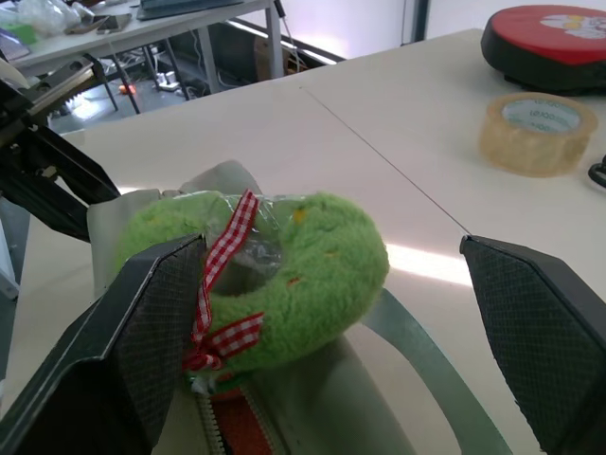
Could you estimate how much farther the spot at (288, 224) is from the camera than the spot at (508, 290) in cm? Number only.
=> 5.1
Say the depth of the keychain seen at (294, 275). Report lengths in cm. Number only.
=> 11.7
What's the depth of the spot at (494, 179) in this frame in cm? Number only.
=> 38.8
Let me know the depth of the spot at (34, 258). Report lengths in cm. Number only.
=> 37.0
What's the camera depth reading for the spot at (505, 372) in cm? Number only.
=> 8.1
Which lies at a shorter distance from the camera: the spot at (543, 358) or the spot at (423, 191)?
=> spot at (543, 358)
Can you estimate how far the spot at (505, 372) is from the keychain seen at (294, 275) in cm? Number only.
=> 6.1
